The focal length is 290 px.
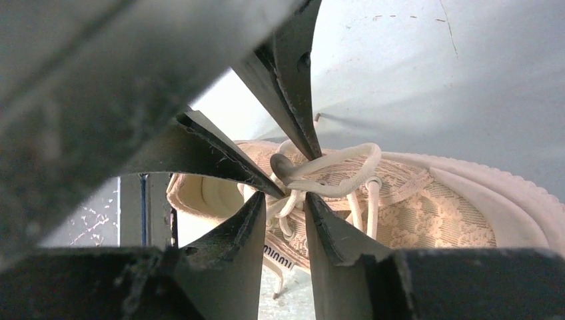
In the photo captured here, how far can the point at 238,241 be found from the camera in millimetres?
83

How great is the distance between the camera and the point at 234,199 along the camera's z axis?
0.747 feet

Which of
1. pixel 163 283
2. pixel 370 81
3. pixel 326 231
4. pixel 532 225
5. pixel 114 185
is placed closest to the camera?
pixel 163 283

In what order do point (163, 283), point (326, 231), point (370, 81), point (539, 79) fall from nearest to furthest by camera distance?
point (163, 283) → point (326, 231) → point (539, 79) → point (370, 81)

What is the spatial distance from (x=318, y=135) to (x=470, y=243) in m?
0.138

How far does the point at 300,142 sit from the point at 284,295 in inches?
6.31

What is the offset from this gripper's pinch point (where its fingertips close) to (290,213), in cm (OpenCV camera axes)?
(0.4, 1.5, 3.3)

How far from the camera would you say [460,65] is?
189 millimetres

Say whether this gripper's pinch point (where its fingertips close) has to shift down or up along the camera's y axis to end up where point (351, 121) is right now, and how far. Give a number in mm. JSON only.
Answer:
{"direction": "up", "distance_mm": 49}

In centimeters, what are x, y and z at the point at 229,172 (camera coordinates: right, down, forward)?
(-2.4, 0.5, 12.5)

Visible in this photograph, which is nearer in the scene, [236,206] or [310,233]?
[310,233]

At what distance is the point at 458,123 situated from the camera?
0.186m

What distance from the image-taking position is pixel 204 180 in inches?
9.05

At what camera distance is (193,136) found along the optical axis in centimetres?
9.6

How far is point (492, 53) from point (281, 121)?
0.477ft

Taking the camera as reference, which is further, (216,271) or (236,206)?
(236,206)

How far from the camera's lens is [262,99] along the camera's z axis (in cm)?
14.0

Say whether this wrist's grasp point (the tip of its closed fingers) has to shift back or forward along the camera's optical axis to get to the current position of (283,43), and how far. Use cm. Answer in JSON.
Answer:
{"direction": "back", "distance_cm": 5.8}

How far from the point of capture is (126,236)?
39.4 centimetres

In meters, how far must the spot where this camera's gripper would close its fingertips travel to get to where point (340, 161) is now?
0.042

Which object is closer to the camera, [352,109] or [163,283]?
[163,283]

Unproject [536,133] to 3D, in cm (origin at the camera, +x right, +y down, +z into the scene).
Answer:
(14.4, -1.5, 16.3)

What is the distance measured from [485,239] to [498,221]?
0.034ft

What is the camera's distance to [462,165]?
0.146 m

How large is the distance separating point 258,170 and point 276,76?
51 mm

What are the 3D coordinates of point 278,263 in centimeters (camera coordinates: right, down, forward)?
(-0.4, 6.7, 18.6)

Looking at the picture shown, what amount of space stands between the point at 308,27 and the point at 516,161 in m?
0.154
